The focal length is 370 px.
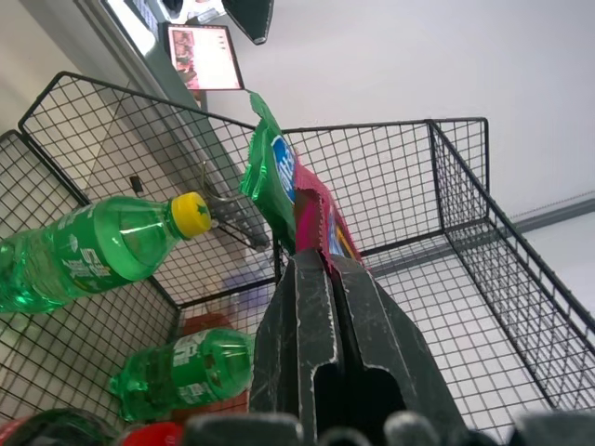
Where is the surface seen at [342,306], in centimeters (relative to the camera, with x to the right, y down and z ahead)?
(0.9, 1.6, 7.3)

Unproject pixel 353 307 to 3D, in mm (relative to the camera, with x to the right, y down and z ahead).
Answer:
(11, 16, 70)

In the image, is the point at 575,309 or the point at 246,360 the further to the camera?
the point at 246,360

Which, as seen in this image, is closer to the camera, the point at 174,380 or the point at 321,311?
the point at 321,311

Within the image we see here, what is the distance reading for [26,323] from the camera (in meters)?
0.27

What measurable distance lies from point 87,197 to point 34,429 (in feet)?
0.90

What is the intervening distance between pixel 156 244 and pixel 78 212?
0.06 meters

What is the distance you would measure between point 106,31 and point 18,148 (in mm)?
181

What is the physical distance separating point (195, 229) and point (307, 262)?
0.18 meters

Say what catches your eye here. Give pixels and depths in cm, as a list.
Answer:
- green bottle [93,250]: 23.1 cm

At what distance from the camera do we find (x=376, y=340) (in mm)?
64

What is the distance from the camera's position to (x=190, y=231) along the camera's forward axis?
0.25 meters

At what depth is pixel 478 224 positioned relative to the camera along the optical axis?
273 mm

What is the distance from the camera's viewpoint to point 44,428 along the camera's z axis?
0.514 feet

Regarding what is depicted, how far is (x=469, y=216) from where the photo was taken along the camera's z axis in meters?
0.28

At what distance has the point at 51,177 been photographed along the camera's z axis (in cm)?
33.9

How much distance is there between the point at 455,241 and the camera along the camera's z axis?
1.144 ft
